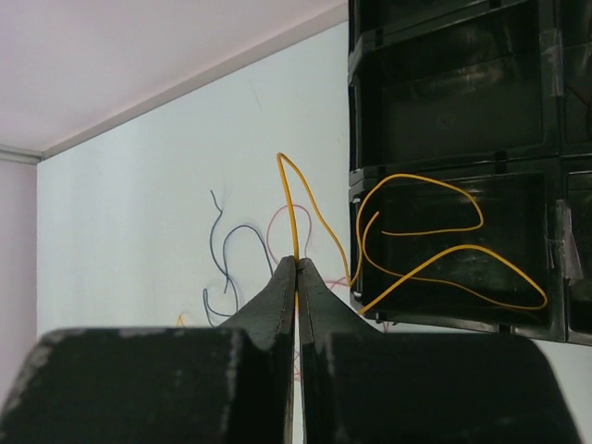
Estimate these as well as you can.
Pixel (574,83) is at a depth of 0.30 m.
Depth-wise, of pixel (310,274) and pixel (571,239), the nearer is pixel (310,274).
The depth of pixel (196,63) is 0.55 m.
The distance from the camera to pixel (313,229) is 0.43 m.
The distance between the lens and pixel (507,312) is 0.28 m.
